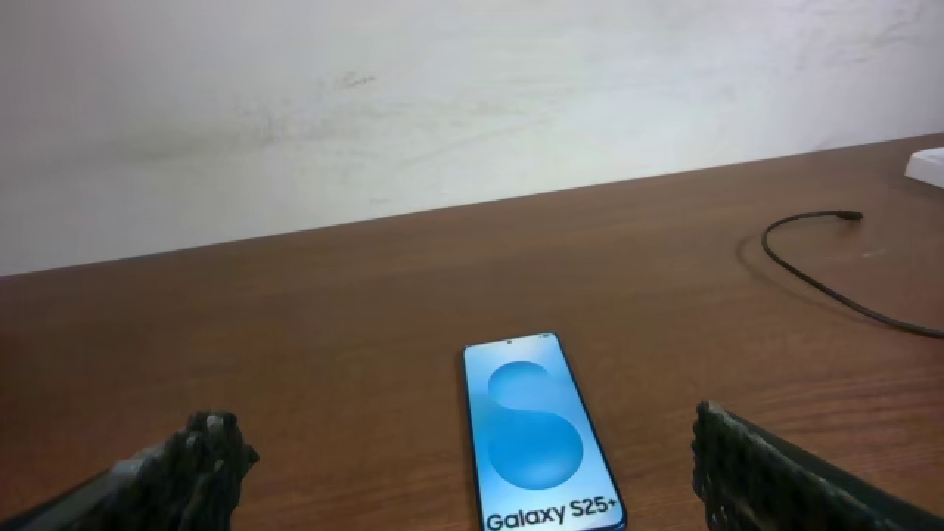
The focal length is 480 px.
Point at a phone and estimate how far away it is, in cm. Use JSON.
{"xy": [546, 486], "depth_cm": 26.7}
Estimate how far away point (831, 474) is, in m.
0.066
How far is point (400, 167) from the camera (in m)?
0.606
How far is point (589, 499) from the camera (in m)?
0.257
